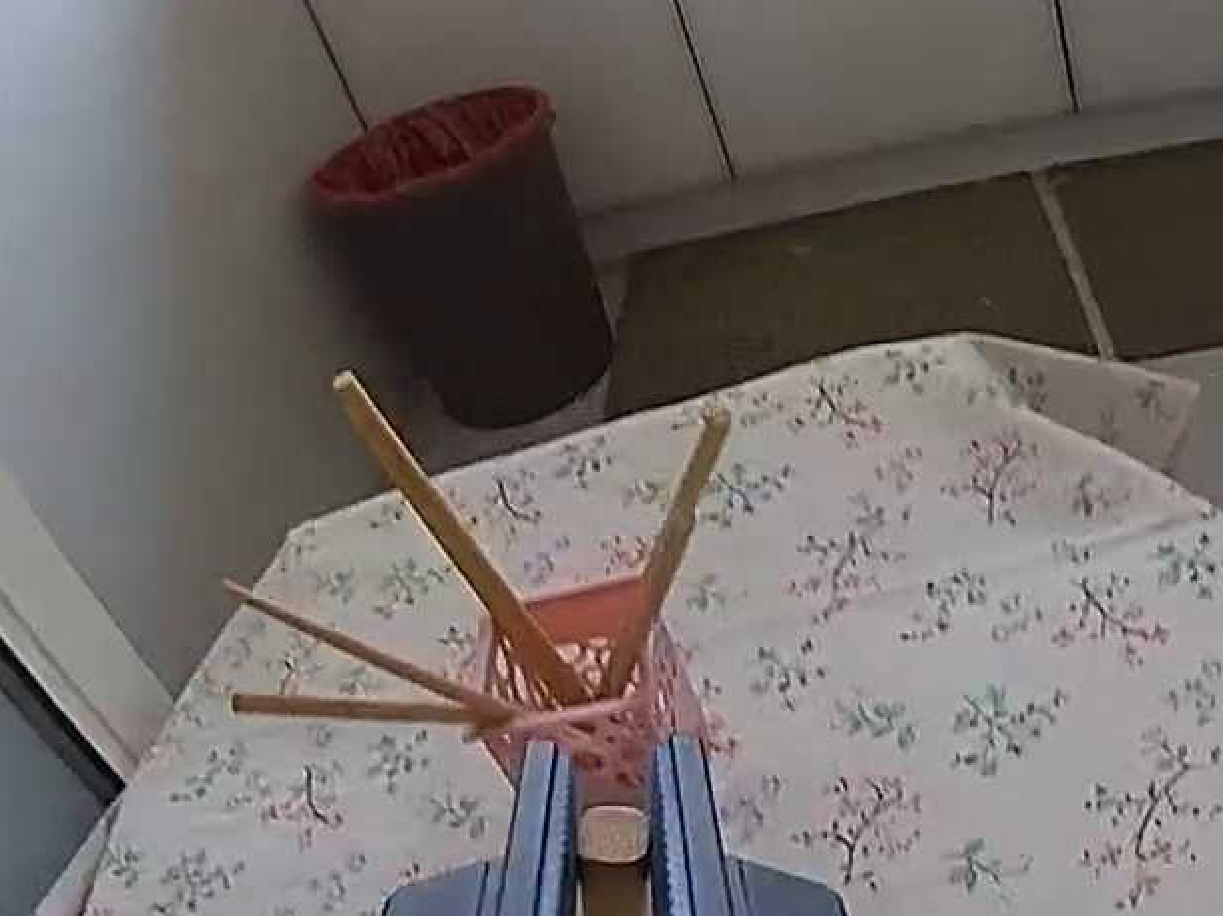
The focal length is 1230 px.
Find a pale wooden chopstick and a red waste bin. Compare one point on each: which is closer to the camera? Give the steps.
Pale wooden chopstick: at (487, 707), depth ≈ 47.1 cm
Red waste bin: at (453, 222), depth ≈ 114.9 cm
Compare the depths: 47.1 < 114.9
Closer: pale wooden chopstick
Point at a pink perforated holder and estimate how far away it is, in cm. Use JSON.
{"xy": [618, 733], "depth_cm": 47.2}
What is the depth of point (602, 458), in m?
0.736
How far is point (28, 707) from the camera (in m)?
0.635
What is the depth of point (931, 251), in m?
1.303
